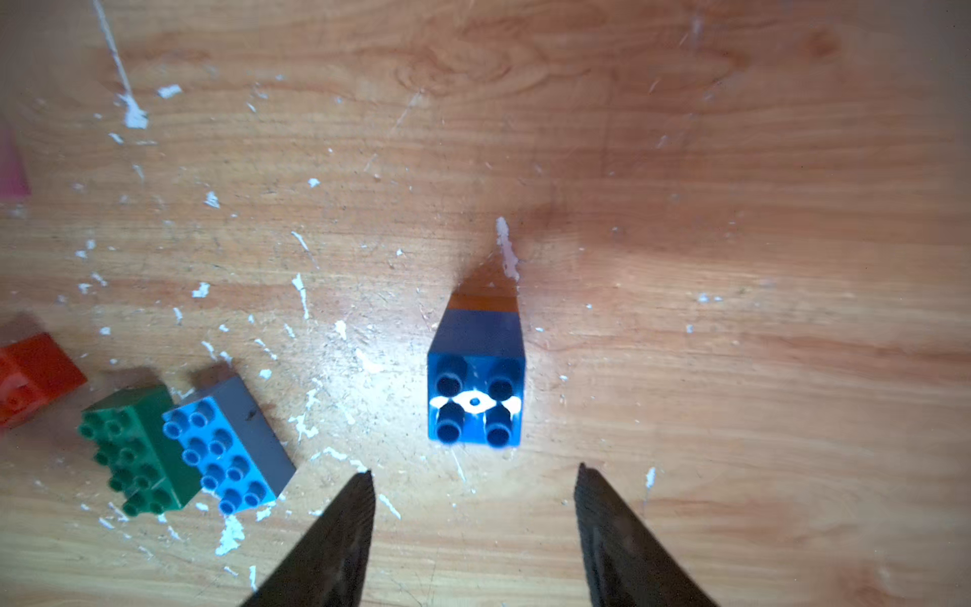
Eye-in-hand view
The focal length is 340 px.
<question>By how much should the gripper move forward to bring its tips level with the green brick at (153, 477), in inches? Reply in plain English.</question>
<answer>To be level with the green brick at (153, 477), the gripper must still advance 2.3 in.</answer>
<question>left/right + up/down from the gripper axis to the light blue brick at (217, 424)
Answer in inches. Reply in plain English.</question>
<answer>Aligning the claw with the light blue brick at (217, 424) in the end effector's frame takes 5.1 in left and 1.7 in down.</answer>
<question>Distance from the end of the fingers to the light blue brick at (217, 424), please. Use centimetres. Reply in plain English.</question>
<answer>The Euclidean distance from the gripper fingertips to the light blue brick at (217, 424) is 15.0 cm.</answer>
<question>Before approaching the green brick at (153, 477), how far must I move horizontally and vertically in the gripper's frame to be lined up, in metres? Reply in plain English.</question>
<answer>In the tool frame, pointing the fingers straight at the green brick at (153, 477) calls for a shift of 0.173 m left and 0.074 m down.</answer>
